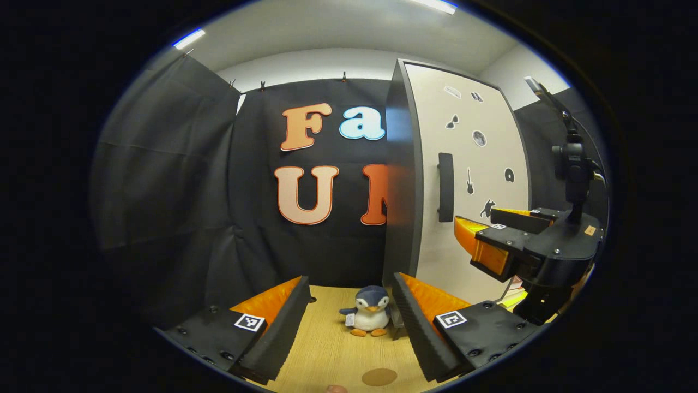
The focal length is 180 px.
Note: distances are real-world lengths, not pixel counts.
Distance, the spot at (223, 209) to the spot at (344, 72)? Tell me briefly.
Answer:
They're about 124.6 centimetres apart.
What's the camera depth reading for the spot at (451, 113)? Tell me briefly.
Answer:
It's about 32.5 centimetres away.
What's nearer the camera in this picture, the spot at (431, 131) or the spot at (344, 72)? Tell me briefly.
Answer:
The spot at (431, 131), I think.
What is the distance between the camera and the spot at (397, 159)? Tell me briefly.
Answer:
Depth: 53.0 centimetres.
